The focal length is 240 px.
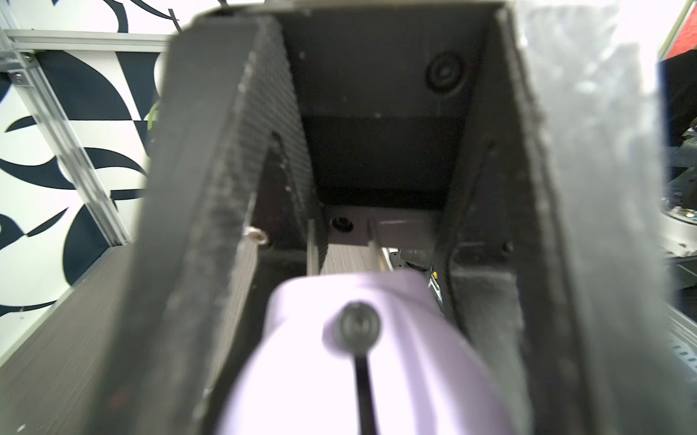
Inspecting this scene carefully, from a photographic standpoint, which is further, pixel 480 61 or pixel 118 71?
pixel 118 71

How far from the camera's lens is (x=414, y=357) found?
0.05 m

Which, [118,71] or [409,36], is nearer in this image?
[409,36]

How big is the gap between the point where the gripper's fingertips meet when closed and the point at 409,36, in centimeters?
9.6

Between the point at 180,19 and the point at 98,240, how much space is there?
1.843ft

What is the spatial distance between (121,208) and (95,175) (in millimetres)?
98

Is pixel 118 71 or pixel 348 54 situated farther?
pixel 118 71

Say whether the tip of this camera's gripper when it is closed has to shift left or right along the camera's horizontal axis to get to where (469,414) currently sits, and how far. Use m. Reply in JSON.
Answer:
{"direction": "right", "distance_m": 0.021}

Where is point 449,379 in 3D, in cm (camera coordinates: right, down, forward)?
(1.8, 3.1, 4.7)

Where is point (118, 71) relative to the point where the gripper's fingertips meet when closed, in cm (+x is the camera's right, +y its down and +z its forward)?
(-53.3, -34.0, 45.1)

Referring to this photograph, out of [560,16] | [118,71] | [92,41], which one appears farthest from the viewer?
[118,71]

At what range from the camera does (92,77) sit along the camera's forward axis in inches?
21.38

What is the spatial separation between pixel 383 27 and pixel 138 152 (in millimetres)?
814

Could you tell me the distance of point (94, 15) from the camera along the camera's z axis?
49.9 cm

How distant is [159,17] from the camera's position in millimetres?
516

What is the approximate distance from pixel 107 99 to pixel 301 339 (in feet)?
2.65

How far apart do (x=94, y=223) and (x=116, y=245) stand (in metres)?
0.08

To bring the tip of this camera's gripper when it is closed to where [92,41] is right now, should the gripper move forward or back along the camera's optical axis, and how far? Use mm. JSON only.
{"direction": "forward", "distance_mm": 410}

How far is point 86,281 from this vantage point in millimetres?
563

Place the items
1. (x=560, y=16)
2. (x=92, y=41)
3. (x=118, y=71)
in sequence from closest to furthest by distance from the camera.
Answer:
1. (x=560, y=16)
2. (x=92, y=41)
3. (x=118, y=71)

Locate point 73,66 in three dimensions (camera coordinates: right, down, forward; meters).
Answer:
(-0.613, -0.289, 0.528)

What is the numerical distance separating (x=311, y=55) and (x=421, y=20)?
25 mm

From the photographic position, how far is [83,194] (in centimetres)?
61.0

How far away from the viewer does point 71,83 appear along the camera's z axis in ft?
1.78

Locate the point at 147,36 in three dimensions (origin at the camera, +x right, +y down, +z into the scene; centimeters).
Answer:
(-44.3, -34.5, 51.7)

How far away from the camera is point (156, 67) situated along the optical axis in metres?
0.56

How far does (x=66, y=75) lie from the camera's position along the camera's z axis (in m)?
0.53
